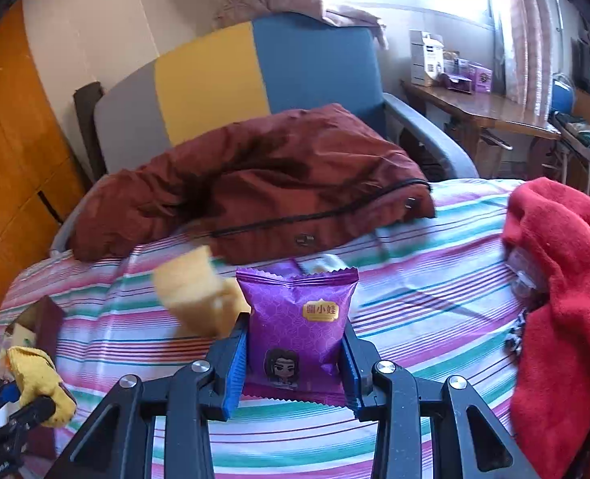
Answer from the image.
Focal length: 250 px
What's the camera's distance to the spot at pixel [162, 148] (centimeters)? 78.9 cm.
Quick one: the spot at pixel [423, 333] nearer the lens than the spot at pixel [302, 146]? Yes.
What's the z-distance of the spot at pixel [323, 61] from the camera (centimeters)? 63.3 cm.
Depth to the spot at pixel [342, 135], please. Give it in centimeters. 27.8 cm.
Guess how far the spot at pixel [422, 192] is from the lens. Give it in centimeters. 25.1 cm.
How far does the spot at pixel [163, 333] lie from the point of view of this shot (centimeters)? 23.6 cm.
